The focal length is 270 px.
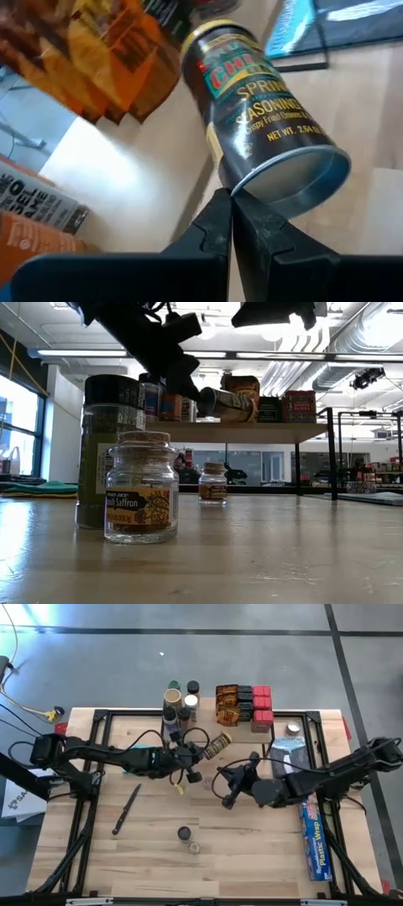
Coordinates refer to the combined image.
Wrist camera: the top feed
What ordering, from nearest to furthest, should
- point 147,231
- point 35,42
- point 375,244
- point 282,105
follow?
1. point 282,105
2. point 147,231
3. point 35,42
4. point 375,244

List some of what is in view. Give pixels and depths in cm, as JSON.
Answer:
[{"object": "dark round spice can", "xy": [260, 126], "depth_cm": 10.0}, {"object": "orange-brown packets", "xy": [98, 59], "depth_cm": 18.9}]

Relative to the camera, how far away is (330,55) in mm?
360

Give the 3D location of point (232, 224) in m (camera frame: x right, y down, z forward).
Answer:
(0.010, 0.024, 0.090)

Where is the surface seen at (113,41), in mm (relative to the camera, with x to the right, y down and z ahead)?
(-61, -77, 191)

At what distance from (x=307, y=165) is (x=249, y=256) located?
0.06 metres

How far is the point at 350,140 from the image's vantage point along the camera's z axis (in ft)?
0.93

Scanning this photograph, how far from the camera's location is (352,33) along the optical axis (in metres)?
0.35

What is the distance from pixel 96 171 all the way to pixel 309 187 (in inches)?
6.76

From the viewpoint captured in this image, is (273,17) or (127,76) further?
(273,17)

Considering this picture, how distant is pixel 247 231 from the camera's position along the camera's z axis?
8.1 centimetres

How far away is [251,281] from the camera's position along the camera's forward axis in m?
0.08

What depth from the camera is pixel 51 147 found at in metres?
2.54

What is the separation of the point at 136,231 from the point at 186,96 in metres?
0.11

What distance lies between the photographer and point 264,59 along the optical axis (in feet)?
0.42

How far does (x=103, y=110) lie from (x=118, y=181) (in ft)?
0.23

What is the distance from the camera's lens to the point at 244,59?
0.12 m

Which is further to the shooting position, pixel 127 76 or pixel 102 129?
pixel 102 129
